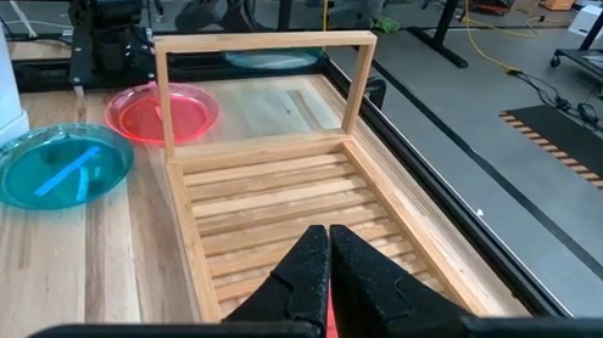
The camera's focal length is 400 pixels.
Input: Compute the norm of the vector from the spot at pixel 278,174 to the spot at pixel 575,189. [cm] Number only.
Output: 217
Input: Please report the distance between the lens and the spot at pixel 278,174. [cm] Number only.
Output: 51
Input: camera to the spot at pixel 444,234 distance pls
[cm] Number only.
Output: 47
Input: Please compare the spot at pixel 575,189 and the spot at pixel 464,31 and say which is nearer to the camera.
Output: spot at pixel 575,189
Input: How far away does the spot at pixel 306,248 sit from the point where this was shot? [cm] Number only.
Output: 9
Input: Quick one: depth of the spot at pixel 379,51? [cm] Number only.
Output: 319
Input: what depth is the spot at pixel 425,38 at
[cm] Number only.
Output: 347
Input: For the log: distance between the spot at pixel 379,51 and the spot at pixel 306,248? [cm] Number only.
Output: 330
